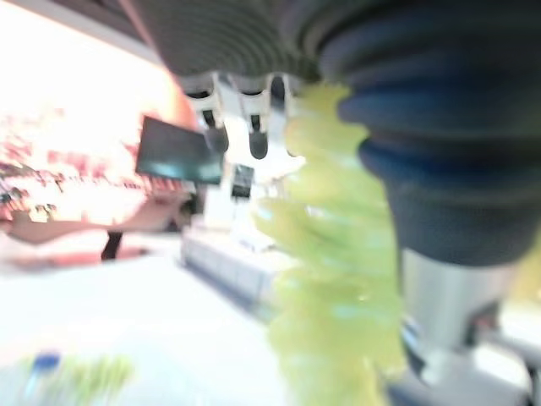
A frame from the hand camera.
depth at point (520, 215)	8.2 cm.
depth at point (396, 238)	12.0 cm.
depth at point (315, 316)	18.1 cm.
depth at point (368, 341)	17.2 cm.
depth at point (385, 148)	6.4 cm.
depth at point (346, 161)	15.0 cm.
